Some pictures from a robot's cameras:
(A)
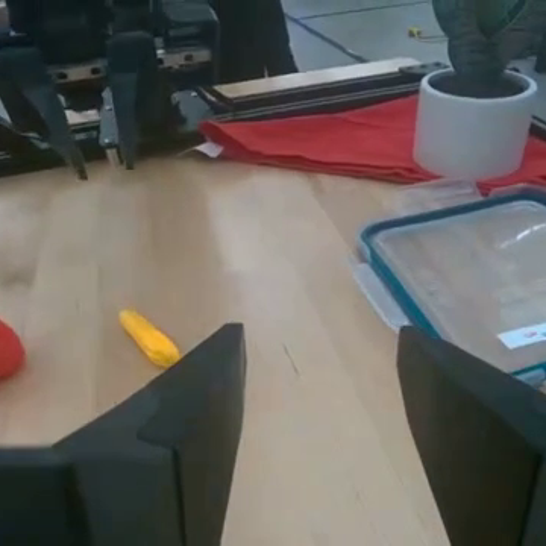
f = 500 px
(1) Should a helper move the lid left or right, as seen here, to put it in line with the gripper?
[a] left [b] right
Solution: [a] left
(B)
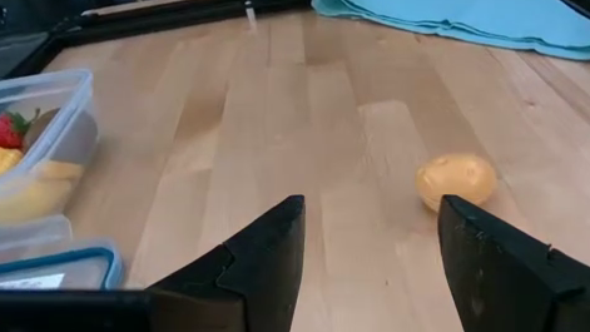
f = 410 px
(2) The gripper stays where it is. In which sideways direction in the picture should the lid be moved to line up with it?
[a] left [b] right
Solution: [b] right
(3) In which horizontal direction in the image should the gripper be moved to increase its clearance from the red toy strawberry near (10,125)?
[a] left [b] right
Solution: [b] right
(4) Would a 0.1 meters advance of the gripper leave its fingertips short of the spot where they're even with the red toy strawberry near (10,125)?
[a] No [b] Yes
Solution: [b] Yes
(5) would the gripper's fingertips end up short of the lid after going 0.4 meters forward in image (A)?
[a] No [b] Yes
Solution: [a] No
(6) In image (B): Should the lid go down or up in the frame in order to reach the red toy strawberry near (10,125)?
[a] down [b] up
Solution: [b] up
